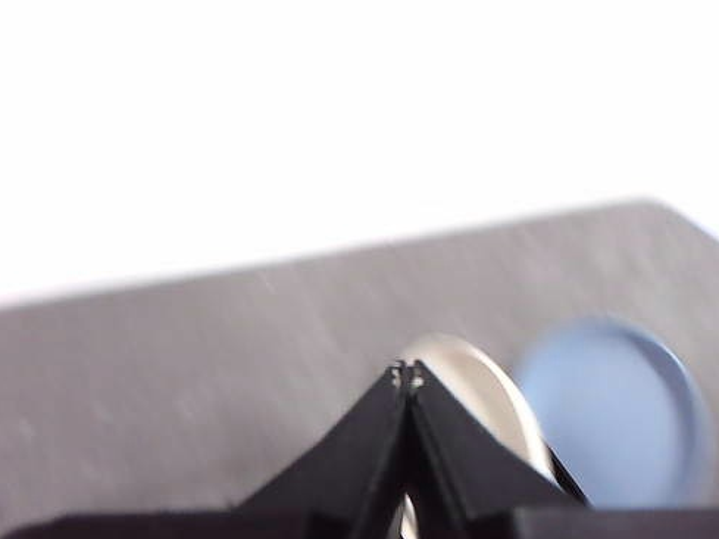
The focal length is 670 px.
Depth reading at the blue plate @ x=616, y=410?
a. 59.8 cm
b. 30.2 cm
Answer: a. 59.8 cm
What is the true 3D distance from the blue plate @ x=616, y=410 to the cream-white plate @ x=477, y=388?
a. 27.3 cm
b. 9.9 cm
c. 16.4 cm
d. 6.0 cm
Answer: c. 16.4 cm
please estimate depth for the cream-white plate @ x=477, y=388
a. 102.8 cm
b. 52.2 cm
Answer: b. 52.2 cm
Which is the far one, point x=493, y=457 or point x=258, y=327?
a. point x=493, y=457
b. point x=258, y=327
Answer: b. point x=258, y=327
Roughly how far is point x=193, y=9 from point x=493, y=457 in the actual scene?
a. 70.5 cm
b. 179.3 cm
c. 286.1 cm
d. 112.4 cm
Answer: a. 70.5 cm
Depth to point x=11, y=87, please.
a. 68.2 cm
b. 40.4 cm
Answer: a. 68.2 cm
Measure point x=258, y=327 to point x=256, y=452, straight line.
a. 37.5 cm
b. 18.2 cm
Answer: b. 18.2 cm
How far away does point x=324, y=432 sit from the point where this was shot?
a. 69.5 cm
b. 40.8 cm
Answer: a. 69.5 cm
